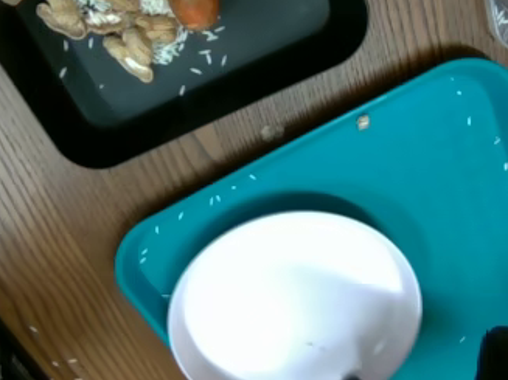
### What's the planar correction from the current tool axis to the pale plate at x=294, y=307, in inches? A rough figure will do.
2 to the right and 8 down

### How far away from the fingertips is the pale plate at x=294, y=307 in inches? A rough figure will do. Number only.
12

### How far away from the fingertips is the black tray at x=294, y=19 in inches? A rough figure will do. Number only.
9

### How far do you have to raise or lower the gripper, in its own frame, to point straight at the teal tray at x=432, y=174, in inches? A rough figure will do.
4 down

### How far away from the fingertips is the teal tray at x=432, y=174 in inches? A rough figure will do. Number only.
12

